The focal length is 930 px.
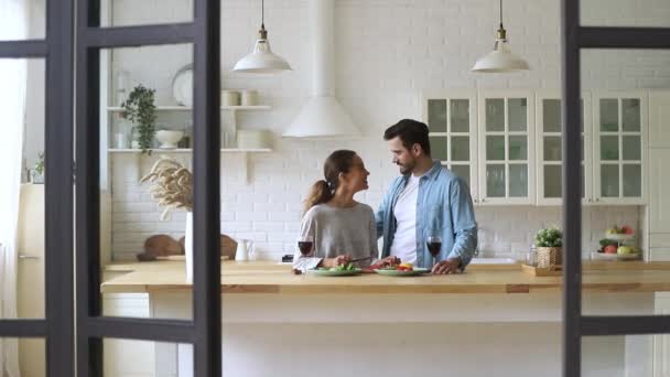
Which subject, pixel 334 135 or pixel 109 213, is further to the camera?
pixel 334 135

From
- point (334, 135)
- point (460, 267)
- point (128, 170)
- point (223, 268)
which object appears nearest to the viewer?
point (128, 170)

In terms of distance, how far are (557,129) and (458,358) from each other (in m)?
3.03

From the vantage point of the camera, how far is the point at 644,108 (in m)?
6.33

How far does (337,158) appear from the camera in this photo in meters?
4.98

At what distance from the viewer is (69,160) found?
8.21 feet

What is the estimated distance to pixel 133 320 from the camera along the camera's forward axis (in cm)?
249

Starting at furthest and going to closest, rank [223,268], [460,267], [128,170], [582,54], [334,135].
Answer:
[334,135] → [223,268] → [460,267] → [128,170] → [582,54]

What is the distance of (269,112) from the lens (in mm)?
7379

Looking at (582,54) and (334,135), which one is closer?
(582,54)

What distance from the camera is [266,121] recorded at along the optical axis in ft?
24.2

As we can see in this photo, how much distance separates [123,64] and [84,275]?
604 mm

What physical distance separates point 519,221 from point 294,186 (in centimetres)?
180

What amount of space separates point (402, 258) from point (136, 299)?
229 centimetres

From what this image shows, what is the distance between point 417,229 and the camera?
4836 mm

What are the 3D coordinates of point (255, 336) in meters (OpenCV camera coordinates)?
(-0.39, 0.72, 4.48)

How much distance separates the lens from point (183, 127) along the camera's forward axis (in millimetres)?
2510

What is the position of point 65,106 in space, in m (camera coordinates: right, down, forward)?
(-0.72, -0.22, 2.49)

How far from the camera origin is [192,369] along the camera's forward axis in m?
2.47

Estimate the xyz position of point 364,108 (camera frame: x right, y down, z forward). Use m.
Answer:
(0.23, -0.64, 7.38)

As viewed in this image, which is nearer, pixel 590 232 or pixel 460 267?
pixel 590 232

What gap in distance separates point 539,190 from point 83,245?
5040 mm

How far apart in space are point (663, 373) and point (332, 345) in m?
1.86
